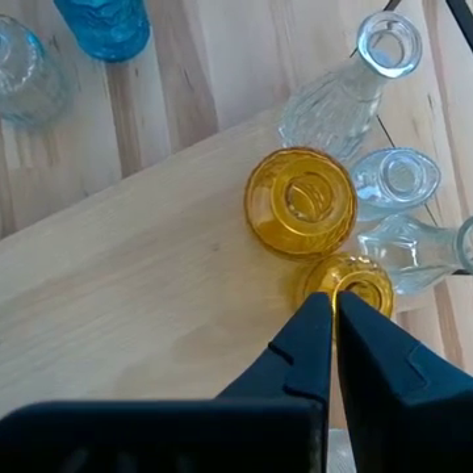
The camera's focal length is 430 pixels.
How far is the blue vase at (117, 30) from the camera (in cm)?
33.5
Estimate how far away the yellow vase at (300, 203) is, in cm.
26.7
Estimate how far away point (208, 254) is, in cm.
33.1
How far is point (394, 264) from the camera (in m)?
0.316
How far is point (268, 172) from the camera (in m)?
0.256
